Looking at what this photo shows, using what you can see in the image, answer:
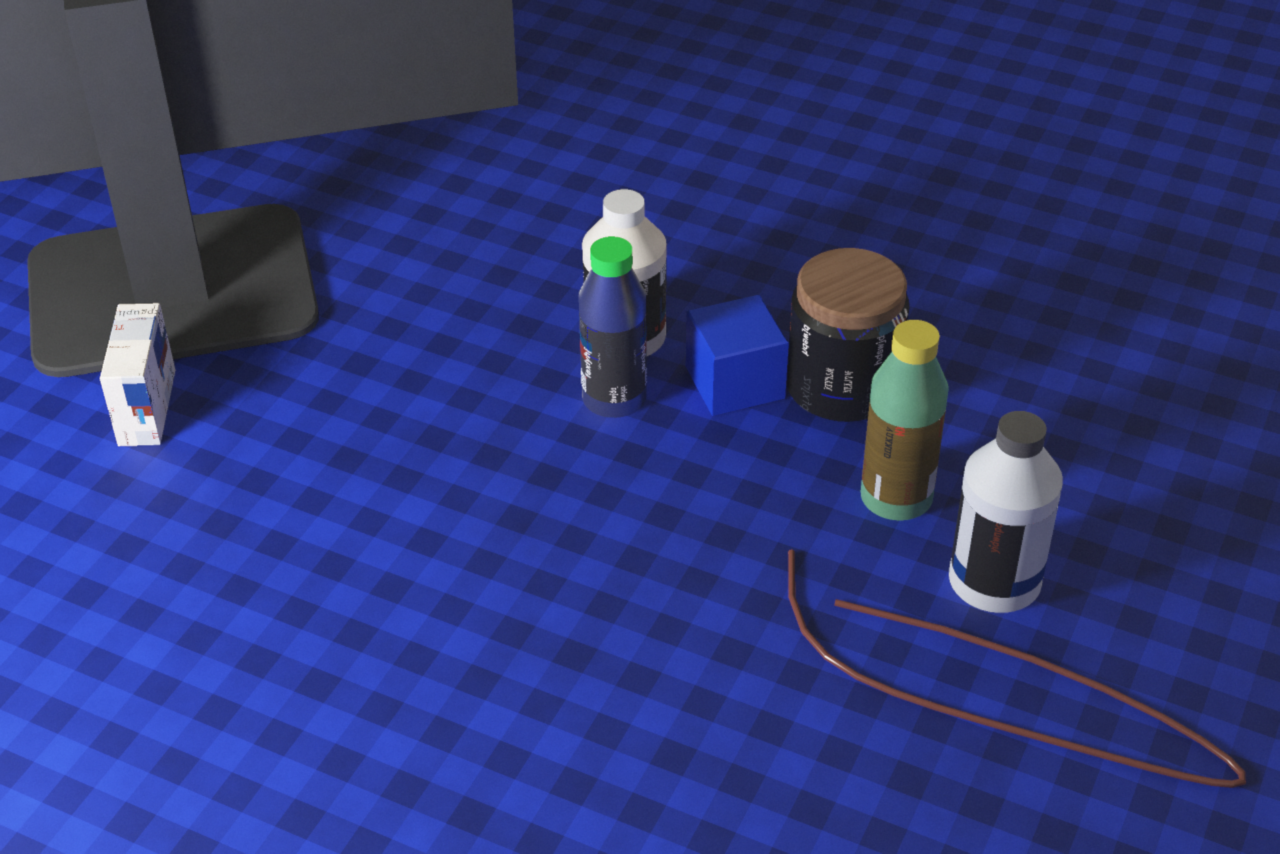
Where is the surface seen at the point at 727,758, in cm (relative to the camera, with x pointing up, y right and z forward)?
(-20.7, 5.5, 120.9)

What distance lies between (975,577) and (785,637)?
0.13 meters

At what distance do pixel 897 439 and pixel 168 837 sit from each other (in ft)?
1.76

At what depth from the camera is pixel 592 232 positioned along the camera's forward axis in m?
1.44

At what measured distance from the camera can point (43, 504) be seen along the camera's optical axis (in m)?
1.37

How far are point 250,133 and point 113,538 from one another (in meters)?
0.33

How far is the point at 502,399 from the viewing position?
1.45 metres

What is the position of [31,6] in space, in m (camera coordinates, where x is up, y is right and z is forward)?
(0.293, -0.424, 1.345)

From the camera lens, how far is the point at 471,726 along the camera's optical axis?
48.35 inches

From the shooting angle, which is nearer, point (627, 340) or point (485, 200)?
point (627, 340)

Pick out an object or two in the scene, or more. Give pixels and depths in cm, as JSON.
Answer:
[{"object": "bottle", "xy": [1006, 517], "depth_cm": 123.2}]

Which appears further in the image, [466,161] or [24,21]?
[466,161]

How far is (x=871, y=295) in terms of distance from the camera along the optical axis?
1371 millimetres

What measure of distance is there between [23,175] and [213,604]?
374 mm

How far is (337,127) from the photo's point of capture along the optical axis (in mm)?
1474

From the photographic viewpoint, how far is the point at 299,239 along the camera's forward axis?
5.167 ft

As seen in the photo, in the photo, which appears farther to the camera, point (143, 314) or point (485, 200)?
point (485, 200)

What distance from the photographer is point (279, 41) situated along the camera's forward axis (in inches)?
55.57
